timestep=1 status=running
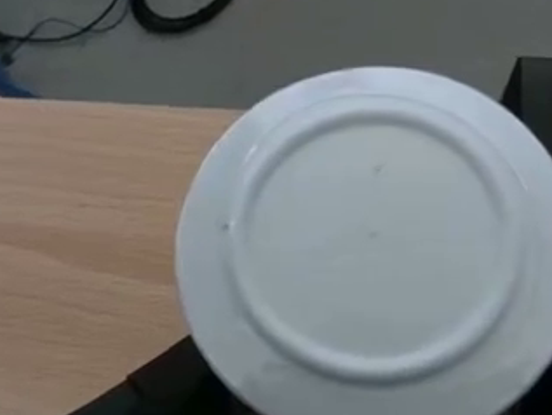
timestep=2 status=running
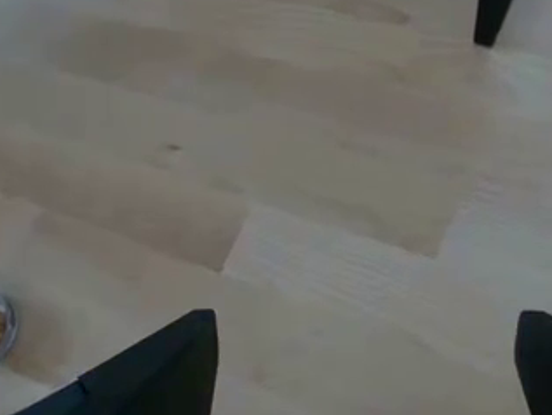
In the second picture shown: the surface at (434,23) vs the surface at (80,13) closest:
the surface at (434,23)
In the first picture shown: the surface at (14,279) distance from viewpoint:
19 centimeters
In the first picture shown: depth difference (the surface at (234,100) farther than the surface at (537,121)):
119 centimeters
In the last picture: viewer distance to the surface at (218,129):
33 centimeters
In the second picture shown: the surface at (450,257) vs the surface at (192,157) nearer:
the surface at (450,257)
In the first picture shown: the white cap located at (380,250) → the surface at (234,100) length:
131 centimeters
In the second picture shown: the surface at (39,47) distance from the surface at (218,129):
15 centimeters
